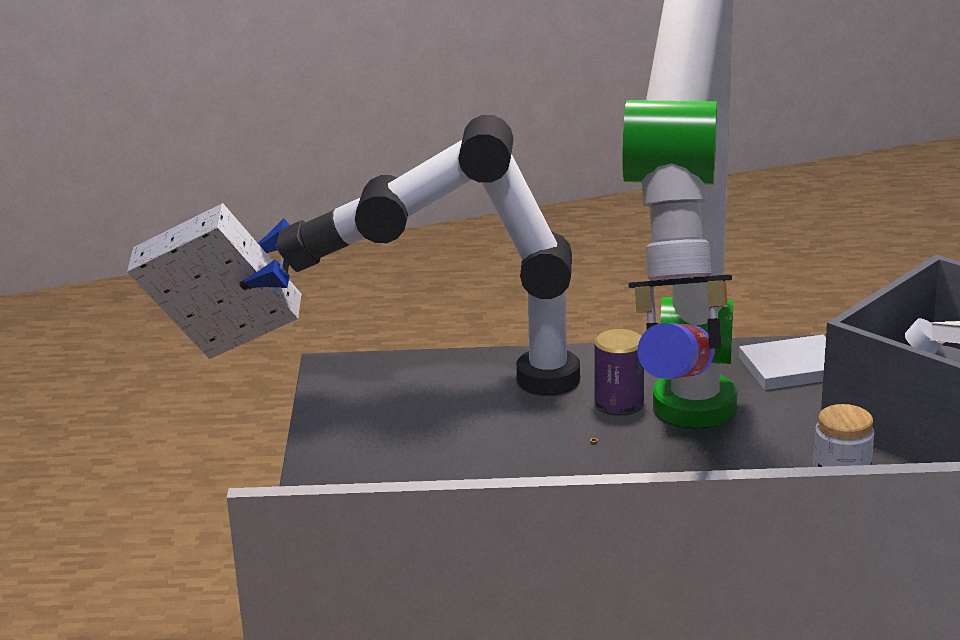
Estimate how far from the lens the box at x=786, y=361 is. 2.58m
How far is the cap at x=922, y=336 from me, looking through this camera? 2.42m
Give me the depth of the spot at pixel x=603, y=341. 2.47m
Estimate the distance between the camera and the can at x=618, y=372. 2.46m
Could you estimate how far the spot at pixel x=686, y=419 is from the camera? 2.45m
Range to the spot at pixel x=664, y=427? 2.46m
